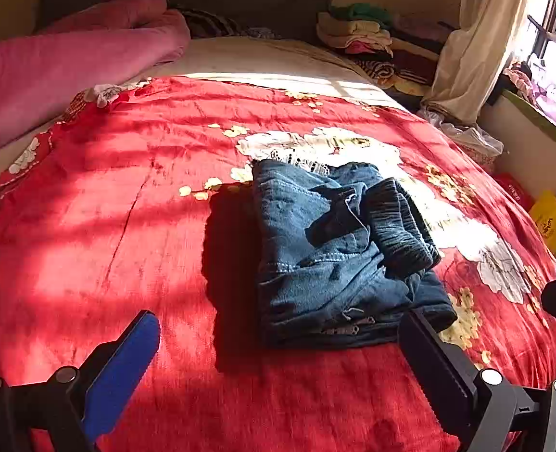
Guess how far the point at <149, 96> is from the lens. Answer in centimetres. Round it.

Roughly 50 centimetres.

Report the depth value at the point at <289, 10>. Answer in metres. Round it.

Roughly 1.62 metres.

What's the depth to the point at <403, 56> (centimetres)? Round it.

Roughly 149 centimetres.

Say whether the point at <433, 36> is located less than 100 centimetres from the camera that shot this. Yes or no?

No.

